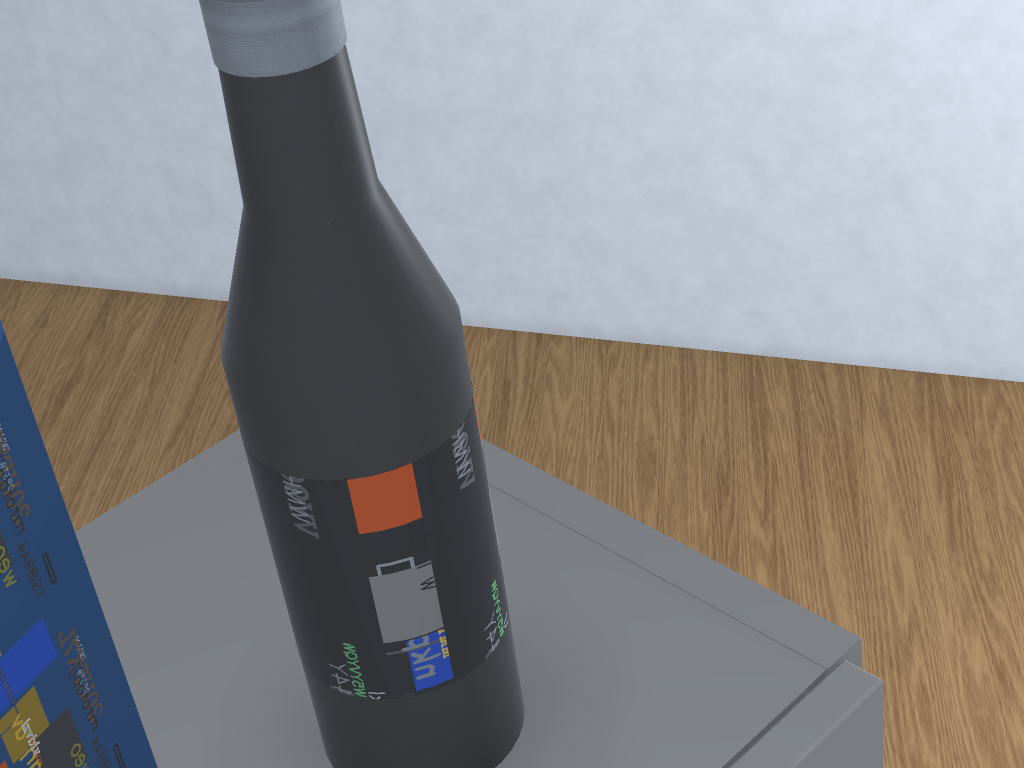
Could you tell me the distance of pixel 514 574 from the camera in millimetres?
543

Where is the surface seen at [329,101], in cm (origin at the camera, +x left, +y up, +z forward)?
(4.0, 6.2, 36.9)

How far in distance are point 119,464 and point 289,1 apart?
3.06m

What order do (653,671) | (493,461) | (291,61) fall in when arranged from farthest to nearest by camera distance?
(493,461) → (653,671) → (291,61)

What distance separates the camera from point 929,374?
3246 mm

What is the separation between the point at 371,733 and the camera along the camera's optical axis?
1.503ft

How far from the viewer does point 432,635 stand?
0.44 metres

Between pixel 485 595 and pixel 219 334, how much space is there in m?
3.29

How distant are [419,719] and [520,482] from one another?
0.14 m

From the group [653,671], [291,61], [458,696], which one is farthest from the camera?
[653,671]

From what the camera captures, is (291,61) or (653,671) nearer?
(291,61)

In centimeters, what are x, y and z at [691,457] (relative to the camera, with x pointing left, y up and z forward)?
(-33.3, -13.6, 312.5)

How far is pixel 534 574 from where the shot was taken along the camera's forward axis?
542 mm

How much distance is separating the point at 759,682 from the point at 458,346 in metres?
0.15

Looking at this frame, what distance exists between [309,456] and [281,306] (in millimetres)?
38

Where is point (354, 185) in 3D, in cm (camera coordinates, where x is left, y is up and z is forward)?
(3.6, 4.5, 38.1)

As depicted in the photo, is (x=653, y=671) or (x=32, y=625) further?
(x=653, y=671)

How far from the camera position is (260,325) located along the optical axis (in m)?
0.39

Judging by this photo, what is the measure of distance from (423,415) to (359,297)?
0.114 feet

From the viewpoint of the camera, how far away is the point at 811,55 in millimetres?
2949

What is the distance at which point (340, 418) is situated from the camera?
395 millimetres

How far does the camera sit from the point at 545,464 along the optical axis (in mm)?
3159

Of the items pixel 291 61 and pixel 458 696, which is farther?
pixel 458 696
